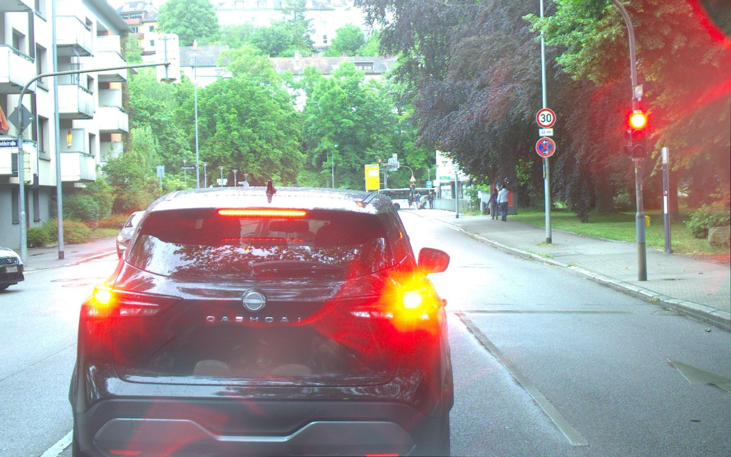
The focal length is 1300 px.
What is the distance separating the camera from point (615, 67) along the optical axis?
1384 inches

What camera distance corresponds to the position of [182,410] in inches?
225

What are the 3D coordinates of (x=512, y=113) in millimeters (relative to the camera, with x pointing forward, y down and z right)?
(50940, -4292, 5839)

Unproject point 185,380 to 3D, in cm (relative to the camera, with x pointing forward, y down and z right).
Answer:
(575, 69, -78)

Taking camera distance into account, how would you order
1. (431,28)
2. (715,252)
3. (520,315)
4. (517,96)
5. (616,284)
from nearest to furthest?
(520,315), (616,284), (715,252), (517,96), (431,28)

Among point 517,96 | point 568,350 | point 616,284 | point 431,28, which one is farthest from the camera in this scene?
point 431,28

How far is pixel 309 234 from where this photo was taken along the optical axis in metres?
5.81

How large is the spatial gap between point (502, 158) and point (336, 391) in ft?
175

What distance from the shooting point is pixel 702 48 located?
110 ft

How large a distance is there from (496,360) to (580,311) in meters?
5.86

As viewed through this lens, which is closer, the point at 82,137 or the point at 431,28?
the point at 82,137

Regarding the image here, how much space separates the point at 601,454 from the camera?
8.15 meters

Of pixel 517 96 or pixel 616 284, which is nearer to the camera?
pixel 616 284

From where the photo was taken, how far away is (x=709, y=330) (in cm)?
1602

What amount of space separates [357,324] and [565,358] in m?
7.66

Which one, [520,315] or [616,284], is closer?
[520,315]

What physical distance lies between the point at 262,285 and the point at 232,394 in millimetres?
494

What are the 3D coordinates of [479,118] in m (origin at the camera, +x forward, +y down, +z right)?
(54.92, -4.42, 4.88)

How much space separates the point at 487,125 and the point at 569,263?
25.1 metres

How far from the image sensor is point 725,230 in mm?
30441

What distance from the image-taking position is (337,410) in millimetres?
5759

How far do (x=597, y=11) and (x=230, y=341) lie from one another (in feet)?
94.2

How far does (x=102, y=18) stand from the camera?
63917 millimetres
